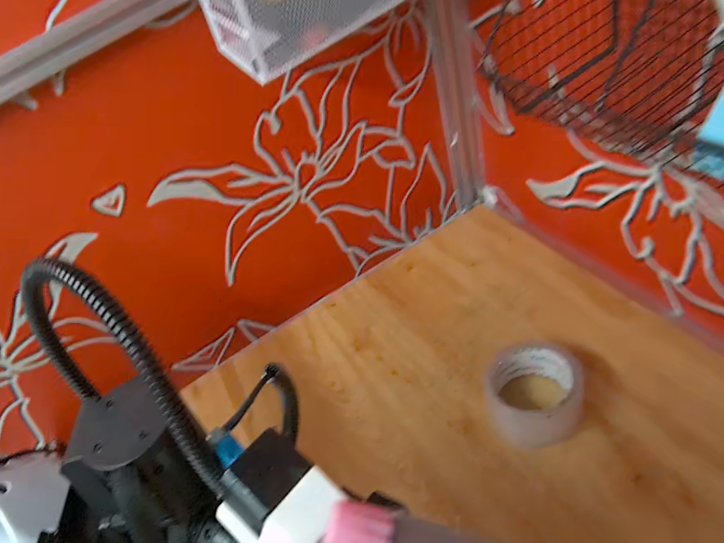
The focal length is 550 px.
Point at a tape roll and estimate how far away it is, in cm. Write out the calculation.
Position in the image: (547, 425)
Opposite edges: (534, 343), (534, 447)
Size in pixels = 447 − 343 = 104 px
Actual size ≈ 10.3 cm
Depth = focal length × actual size / size in pixels = 550 × 10.3 / 104 = 54.5 cm
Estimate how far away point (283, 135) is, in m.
0.724
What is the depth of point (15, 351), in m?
0.722
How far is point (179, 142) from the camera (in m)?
0.674
